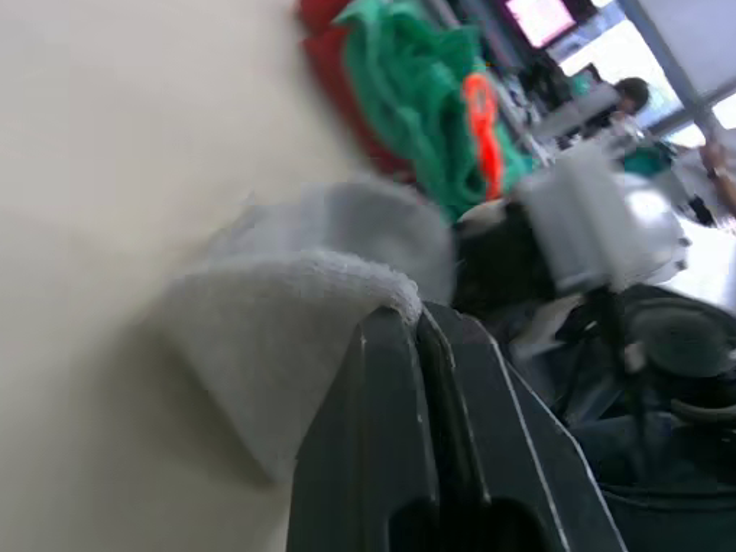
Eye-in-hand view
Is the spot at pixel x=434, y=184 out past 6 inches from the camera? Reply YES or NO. YES
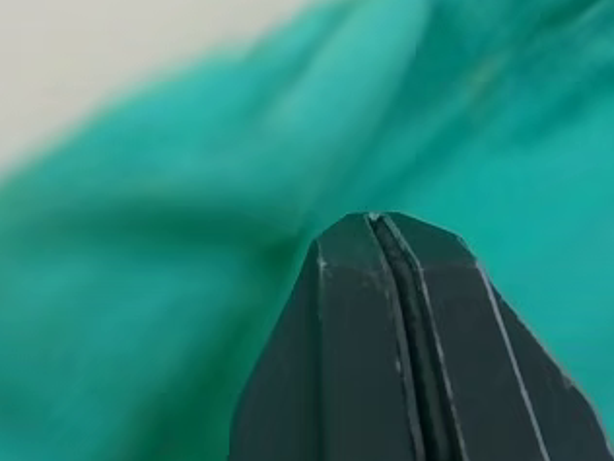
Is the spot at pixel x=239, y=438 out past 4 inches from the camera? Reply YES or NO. NO
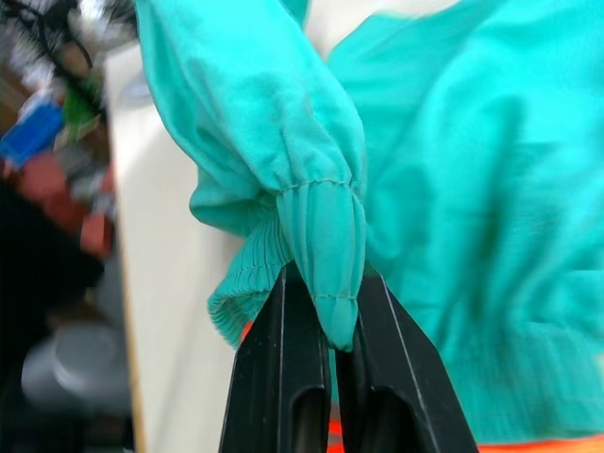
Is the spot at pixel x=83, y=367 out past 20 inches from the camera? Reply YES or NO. NO
